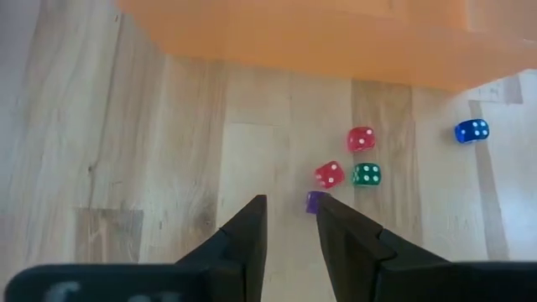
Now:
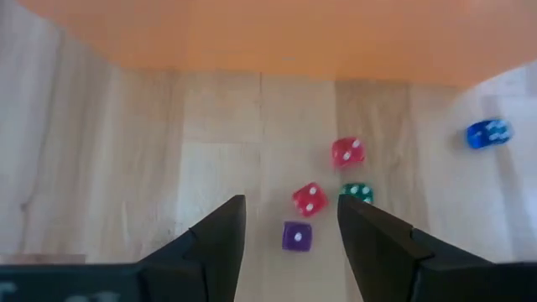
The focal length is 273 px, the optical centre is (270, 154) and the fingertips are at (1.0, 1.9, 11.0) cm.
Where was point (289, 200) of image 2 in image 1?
[313, 175]
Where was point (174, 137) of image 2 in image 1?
[217, 119]
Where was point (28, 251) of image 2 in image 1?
[95, 205]
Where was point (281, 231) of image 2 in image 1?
[306, 199]
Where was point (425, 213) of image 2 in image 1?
[418, 192]
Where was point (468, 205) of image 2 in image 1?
[452, 187]
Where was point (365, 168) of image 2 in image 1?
[374, 152]
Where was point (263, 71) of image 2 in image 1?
[293, 68]
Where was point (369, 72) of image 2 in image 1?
[381, 74]
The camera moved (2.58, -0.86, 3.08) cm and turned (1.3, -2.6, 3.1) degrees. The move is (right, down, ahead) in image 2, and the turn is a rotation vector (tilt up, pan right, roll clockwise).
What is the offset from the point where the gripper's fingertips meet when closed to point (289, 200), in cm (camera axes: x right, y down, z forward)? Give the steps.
In image 1: (313, 175)
Lens distortion: small
Corrected for the turn = (313, 175) rotated by (-1.3, 2.6, -3.1) degrees = (327, 179)
Parallax in x = 327 − 289 = 38 px
Pixels from centre = 327 − 270 = 57 px
Depth = (focal length × move right − pixels from centre × move ahead) ÷ parallax = (273 × 2.58 − 57 × 3.08) ÷ 38 = (704.34 − 175.56) ÷ 38 = 528.78 ÷ 38 = 13.9 cm
Right of the camera = (x − centre x) × depth ÷ focal length = (289 − 270) × 13.9 ÷ 273 = 1.0 cm
Down from the camera = (y − centre y) × depth ÷ focal length = (200 − 154) × 13.9 ÷ 273 = 2.3 cm
Offset = (right, down, depth) − fingertips = (1.0, 2.3, 13.9) − (1.0, 1.9, 11.0) = (0.0, 0.4, 2.9) cm
If I closed now, would that point be between the fingertips? no
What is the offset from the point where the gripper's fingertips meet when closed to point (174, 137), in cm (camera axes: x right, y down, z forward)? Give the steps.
In image 1: (217, 119)
Lens distortion: small
Corrected for the turn = (217, 119) rotated by (-1.3, 2.6, -3.1) degrees = (228, 128)
Parallax in x = 228 − 174 = 54 px
Pixels from centre = 228 − 270 = -42 px
Depth = (focal length × move right − pixels from centre × move ahead) ÷ parallax = (273 × 2.58 − (-42) × 3.08) ÷ 54 = (704.34 − (-129.36)) ÷ 54 = 833.7 ÷ 54 = 15.4 cm
Right of the camera = (x − centre x) × depth ÷ focal length = (174 − 270) × 15.4 ÷ 273 = -5.4 cm
Down from the camera = (y − centre y) × depth ÷ focal length = (137 − 154) × 15.4 ÷ 273 = -1.0 cm
Offset = (right, down, depth) − fingertips = (-5.4, -1.0, 15.4) − (1.0, 1.9, 11.0) = (-6.4, -2.9, 4.4) cm
If I closed now, would that point be between the fingertips? no
